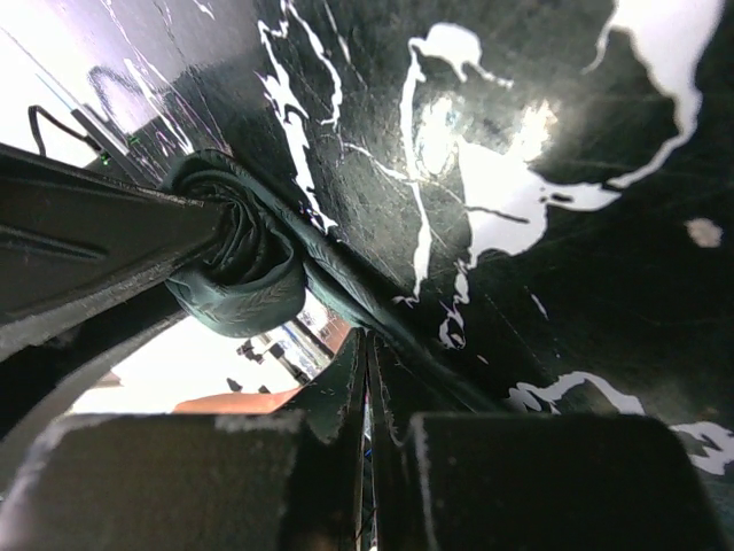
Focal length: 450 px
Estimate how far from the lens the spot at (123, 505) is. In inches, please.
1.2 inches
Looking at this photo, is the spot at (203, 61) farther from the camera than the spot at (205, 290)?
No
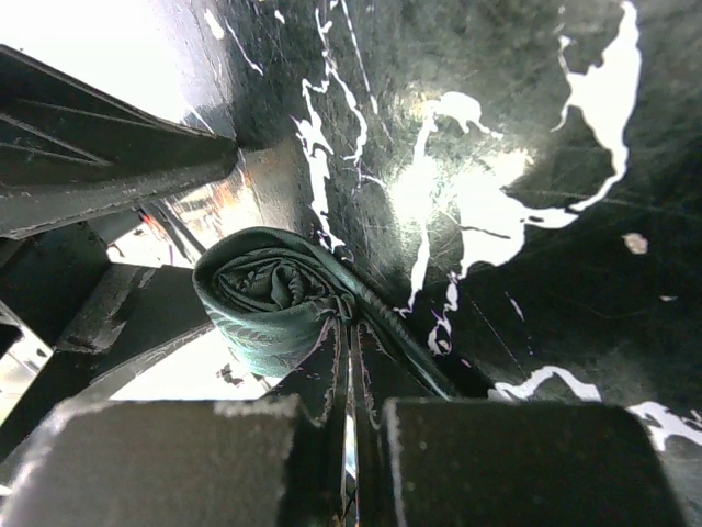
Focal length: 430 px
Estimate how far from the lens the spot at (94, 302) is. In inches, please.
7.5 inches
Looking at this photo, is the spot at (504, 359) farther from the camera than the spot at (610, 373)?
Yes
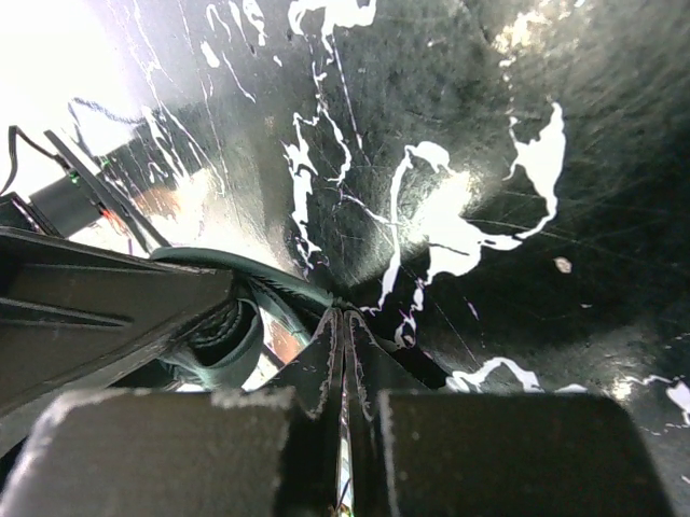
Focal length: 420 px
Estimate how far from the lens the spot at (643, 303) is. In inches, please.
2.4 inches
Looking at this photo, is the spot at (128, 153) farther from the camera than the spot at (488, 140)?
Yes
